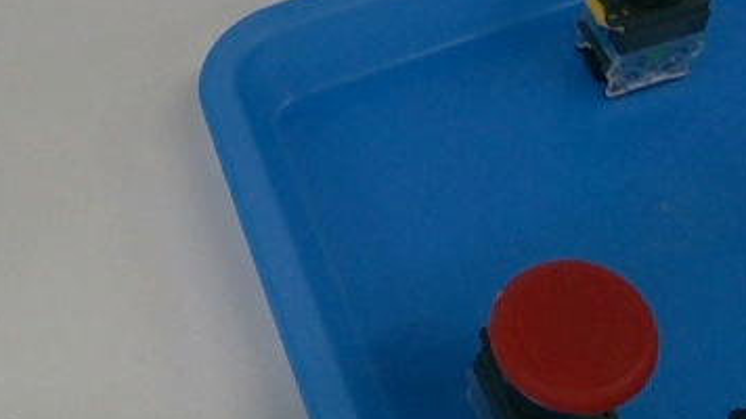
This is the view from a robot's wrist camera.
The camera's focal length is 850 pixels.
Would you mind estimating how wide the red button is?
0.038 metres
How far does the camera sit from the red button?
0.197 metres
